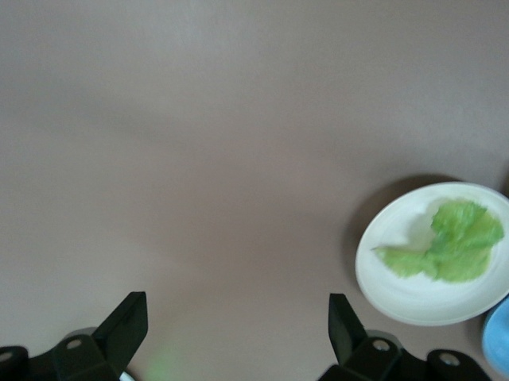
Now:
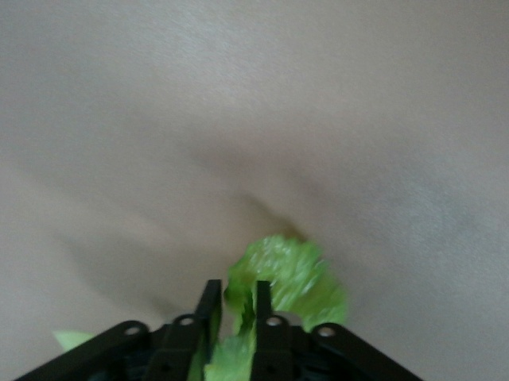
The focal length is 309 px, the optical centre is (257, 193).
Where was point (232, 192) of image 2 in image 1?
[202, 15]
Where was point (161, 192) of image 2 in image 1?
[168, 27]
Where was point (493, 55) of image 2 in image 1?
out of view
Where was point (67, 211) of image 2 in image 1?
[128, 55]
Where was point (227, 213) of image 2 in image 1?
[203, 28]
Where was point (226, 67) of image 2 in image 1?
out of view
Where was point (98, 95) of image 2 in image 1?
out of view
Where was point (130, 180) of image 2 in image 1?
[152, 26]
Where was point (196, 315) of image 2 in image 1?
on the gripper
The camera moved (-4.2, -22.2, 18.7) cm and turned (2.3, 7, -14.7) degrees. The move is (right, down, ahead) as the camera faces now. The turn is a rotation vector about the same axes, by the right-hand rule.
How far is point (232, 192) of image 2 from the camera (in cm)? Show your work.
Match in image 1: (202, 15)
Lens distortion: small
With the camera's turn undone = (202, 15) rotated by (-2.3, -7, 14.7) degrees = (210, 15)
Shift in y = 15 − 192 = -177 px
Pixels from centre = 15 − 193 = -178 px
Depth = (focal length × move down − pixels from centre × move ahead) / shift = (309 × (-22.2) − (-178) × 18.7) / (-177) = (-6859.8 − (-3328.6)) / (-177) = -3531.2 / (-177) = 20.0 cm
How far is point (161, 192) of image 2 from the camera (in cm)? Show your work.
Match in image 1: (168, 27)
Lens distortion: small
With the camera's turn undone = (168, 27) rotated by (-2.3, -7, 14.7) degrees = (173, 15)
Shift in y = 15 − 192 = -177 px
Pixels from centre = 15 − 193 = -178 px
Depth = (focal length × move down − pixels from centre × move ahead) / shift = (309 × (-22.2) − (-178) × 18.7) / (-177) = (-6859.8 − (-3328.6)) / (-177) = -3531.2 / (-177) = 20.0 cm
